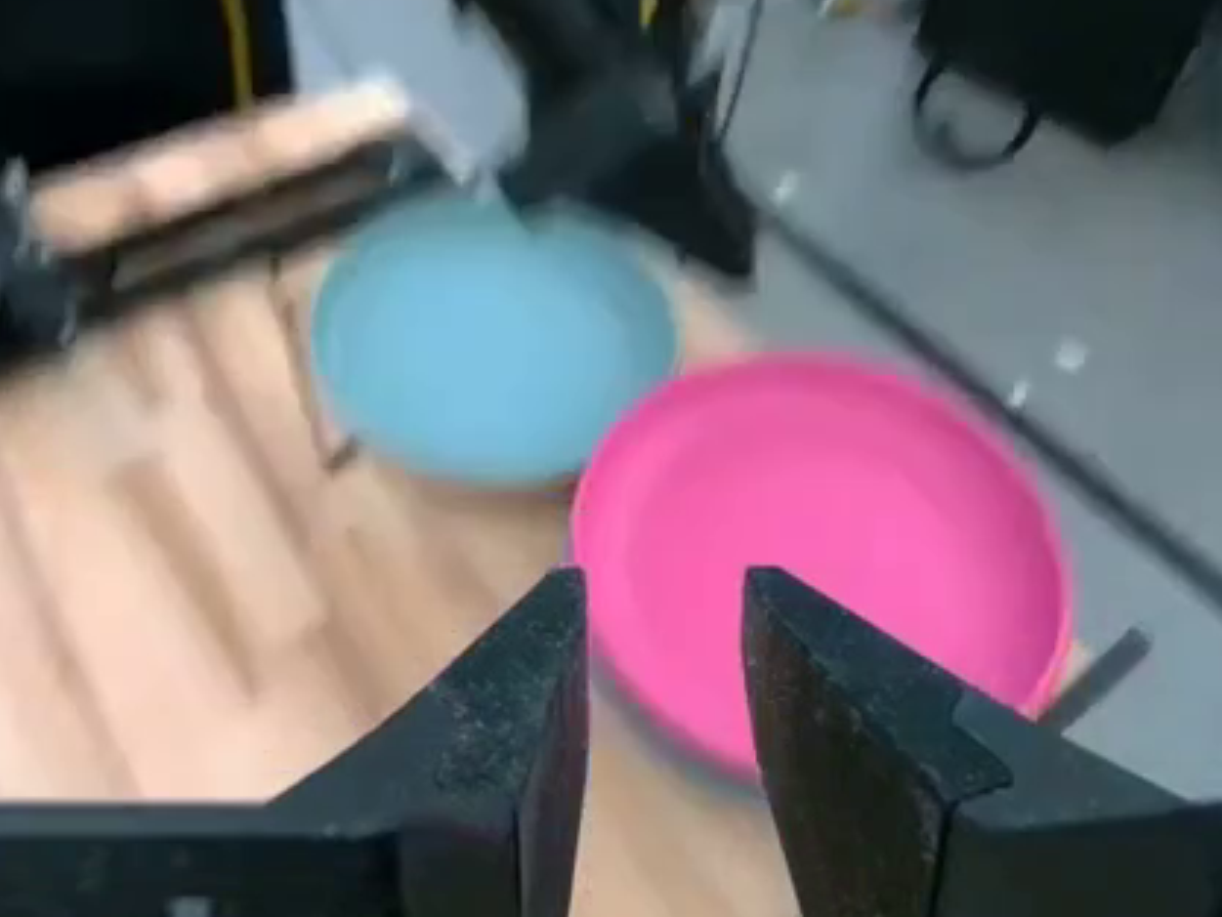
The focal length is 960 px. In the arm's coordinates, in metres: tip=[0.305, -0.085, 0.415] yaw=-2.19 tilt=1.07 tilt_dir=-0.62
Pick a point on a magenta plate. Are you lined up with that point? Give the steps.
Magenta plate: at (830, 540)
Where the gripper would land, going straight down: below the picture
Gap right in the picture ≈ 0.099 m
Gap up in the picture ≈ 0.181 m
Picture right, in the arm's axes = (cos(yaw), sin(yaw)) = (cos(-2.19), sin(-2.19)) = (-0.580, -0.814)
Picture up, in the arm's axes = (-sin(yaw), cos(yaw)) = (0.814, -0.580)
Move = gap right × picture right + gap up × picture up = 0.099 × (-0.580, -0.814) + 0.181 × (0.814, -0.580) = (0.090, -0.186) m
New position = tip + move = (0.305, -0.085) + (0.090, -0.186) = (0.395, -0.271) m
Length of the move = √(0.090² + (-0.186)²) = 0.207 m
Lined up (within 0.02 m)? 0.207 ≥ 0.02, so no
